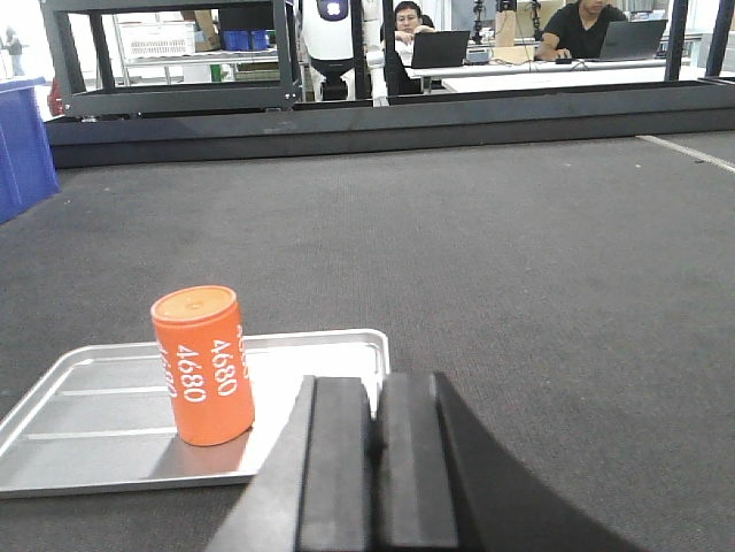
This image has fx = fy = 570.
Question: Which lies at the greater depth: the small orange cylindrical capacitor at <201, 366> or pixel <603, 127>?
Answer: Pixel <603, 127>

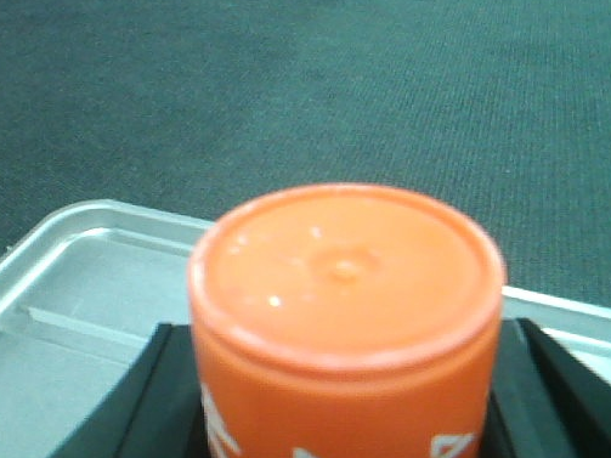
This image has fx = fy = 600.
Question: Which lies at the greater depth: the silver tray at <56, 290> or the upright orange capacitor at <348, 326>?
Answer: The silver tray

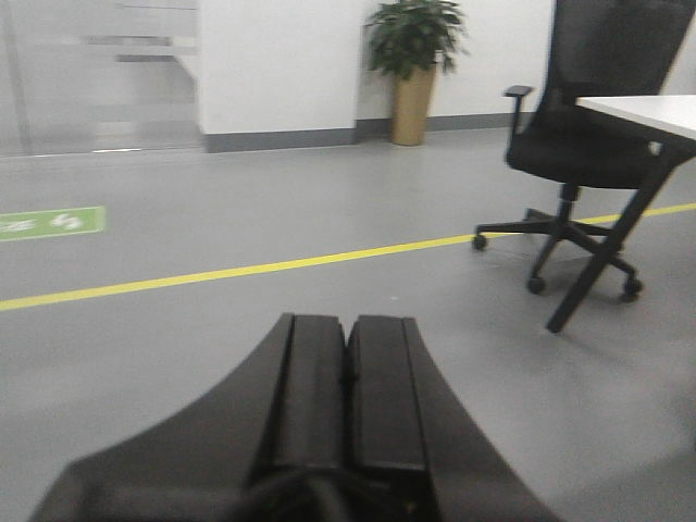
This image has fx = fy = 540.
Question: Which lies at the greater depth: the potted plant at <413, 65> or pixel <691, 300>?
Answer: The potted plant at <413, 65>

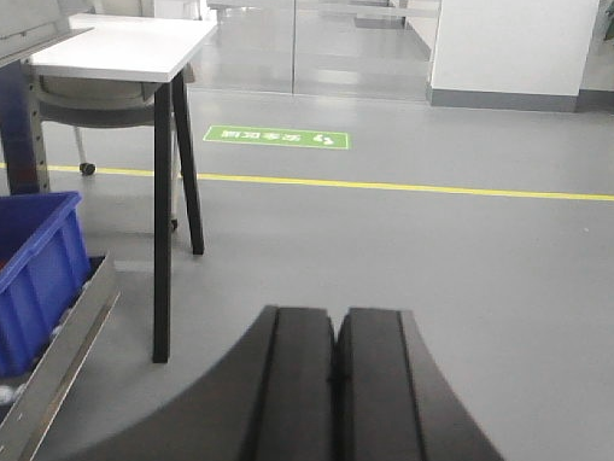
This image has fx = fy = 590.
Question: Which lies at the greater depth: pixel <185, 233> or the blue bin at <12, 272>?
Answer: Pixel <185, 233>

